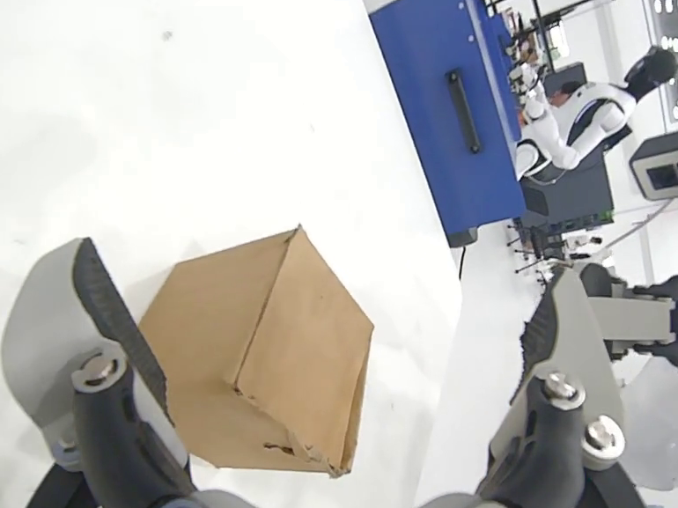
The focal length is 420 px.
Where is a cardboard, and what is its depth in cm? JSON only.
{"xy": [261, 343], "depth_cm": 15.8}
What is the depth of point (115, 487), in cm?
6.2
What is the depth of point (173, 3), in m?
0.268
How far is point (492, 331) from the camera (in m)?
3.984
